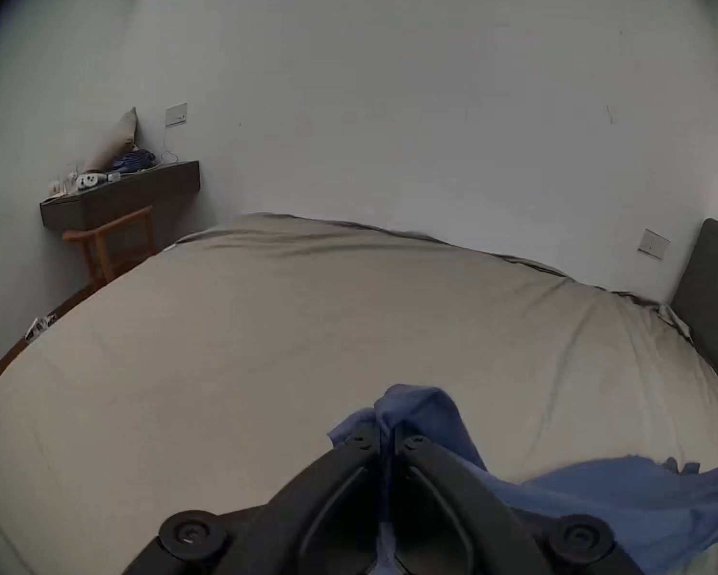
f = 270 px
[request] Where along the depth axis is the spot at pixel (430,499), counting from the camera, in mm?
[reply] Somewhere near 61 millimetres.
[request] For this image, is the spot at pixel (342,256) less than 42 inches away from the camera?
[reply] Yes
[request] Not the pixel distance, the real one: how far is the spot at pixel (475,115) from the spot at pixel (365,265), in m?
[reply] ~0.611 metres
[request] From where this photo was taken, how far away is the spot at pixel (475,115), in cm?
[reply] 72.3 centimetres.
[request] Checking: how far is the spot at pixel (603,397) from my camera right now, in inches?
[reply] Somewhere near 13.1 inches.
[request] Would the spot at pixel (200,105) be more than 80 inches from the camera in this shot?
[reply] No
